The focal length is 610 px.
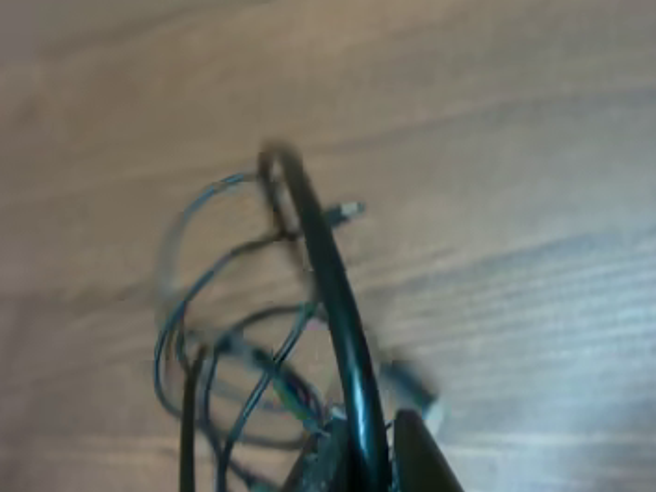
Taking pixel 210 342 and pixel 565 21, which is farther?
pixel 210 342

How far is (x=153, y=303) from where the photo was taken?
492 mm

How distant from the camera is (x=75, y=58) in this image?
0.615m

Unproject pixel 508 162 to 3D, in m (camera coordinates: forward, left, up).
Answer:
(0.397, -0.123, 0.057)

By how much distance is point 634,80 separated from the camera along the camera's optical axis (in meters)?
0.375

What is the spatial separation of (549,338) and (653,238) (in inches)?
3.45

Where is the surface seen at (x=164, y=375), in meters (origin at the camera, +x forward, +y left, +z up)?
(0.470, 0.121, -0.097)

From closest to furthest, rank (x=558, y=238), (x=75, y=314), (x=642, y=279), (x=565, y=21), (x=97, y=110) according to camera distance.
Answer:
1. (x=642, y=279)
2. (x=558, y=238)
3. (x=565, y=21)
4. (x=75, y=314)
5. (x=97, y=110)

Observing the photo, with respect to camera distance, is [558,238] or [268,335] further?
[268,335]

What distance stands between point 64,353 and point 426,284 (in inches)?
12.15

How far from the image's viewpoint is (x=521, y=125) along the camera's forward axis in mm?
400

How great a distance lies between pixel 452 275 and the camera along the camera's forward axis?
0.395m

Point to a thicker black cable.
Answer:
[322, 283]

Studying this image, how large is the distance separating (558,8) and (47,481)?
52.1 centimetres

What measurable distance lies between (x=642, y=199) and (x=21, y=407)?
0.498 m

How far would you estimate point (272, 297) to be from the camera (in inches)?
17.66

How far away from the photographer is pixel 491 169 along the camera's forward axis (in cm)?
40.1

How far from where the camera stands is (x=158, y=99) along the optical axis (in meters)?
0.551
